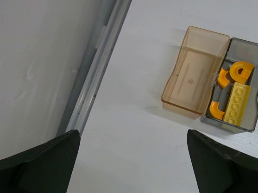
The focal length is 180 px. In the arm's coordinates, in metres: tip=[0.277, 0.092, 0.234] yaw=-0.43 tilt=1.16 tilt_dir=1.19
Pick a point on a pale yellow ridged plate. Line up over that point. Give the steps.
Pale yellow ridged plate: pixel (237, 104)
Where the gripper would land: (149, 151)
Gap right in the picture ≈ 0.175 m
Gap up in the picture ≈ 0.085 m
Picture right, in the arm's axes = (cos(yaw), sin(yaw)) = (cos(-0.43), sin(-0.43)) = (0.909, -0.417)
Picture up, in the arm's axes = (-sin(yaw), cos(yaw)) = (0.417, 0.909)
Move = gap right * picture right + gap up * picture up = 0.175 * (0.909, -0.417) + 0.085 * (0.417, 0.909) = (0.195, 0.004) m
Goal = tip + move = (0.277, 0.092) + (0.195, 0.004) = (0.472, 0.096) m
Distance to move = sqrt(0.195^2 + 0.004^2) = 0.195 m
Lined up before the move (within 0.02 m)? 0.195 >= 0.02, so no
